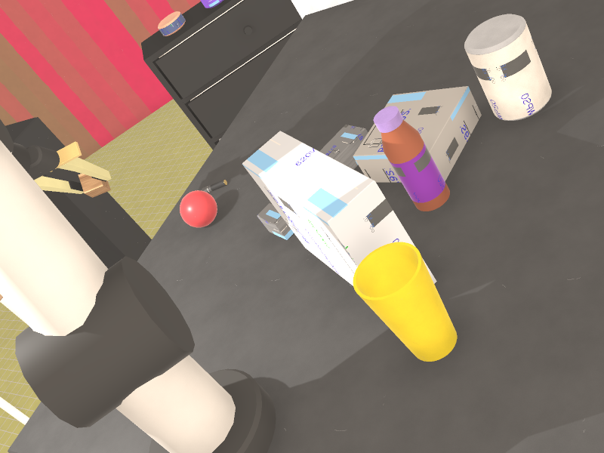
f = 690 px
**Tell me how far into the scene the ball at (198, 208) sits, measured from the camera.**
~1.031 m

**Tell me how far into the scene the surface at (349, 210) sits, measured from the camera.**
~0.651 m

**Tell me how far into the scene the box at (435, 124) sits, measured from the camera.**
~0.853 m

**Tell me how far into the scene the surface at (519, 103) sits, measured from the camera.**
~0.835 m

